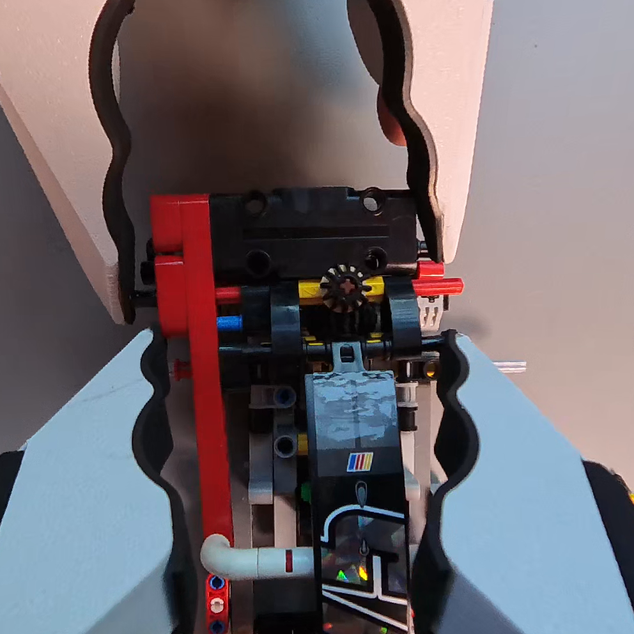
Work out how far the surface at (350, 2) is from the surface at (128, 483). [centimetres]
15.4 cm
in the picture how much farther away the surface at (434, 71) is than the surface at (571, 617)
[centimetres]
6.7 cm
What's the depth of the surface at (9, 49) in this frame, in centimetres?
11.0 cm
What's the depth of the surface at (320, 392) in this frame, in centimetres?
13.0 cm
So which is further, the surface at (128, 483) or the surface at (350, 2)?
the surface at (350, 2)
